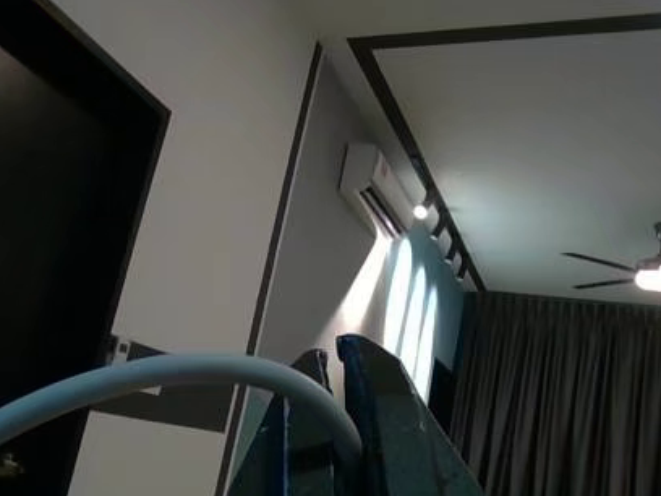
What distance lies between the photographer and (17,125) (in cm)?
129.7

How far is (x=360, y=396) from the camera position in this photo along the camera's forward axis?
0.084 metres

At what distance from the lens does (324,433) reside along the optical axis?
3.07 inches

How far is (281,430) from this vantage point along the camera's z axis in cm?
7.7

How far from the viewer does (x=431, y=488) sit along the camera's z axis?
0.072 meters

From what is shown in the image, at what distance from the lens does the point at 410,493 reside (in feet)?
0.236

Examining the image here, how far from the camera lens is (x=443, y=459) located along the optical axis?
0.076 meters

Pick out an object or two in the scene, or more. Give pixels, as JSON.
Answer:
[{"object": "light blue cable", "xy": [54, 409]}]

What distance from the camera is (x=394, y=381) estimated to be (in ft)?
0.290

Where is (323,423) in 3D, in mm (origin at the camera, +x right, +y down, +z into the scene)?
(-1, 21, 79)
